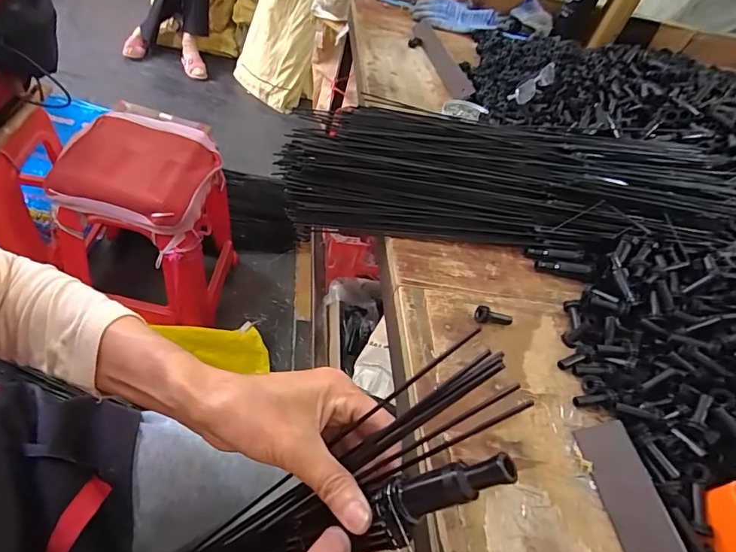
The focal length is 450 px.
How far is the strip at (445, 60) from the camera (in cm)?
89.3
